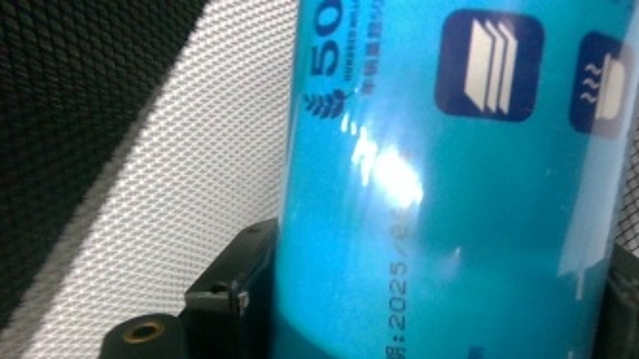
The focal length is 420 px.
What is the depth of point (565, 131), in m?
0.060
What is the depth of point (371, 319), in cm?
6.4
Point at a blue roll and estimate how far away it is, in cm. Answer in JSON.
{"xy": [449, 239], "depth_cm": 6.1}
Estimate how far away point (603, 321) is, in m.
0.079
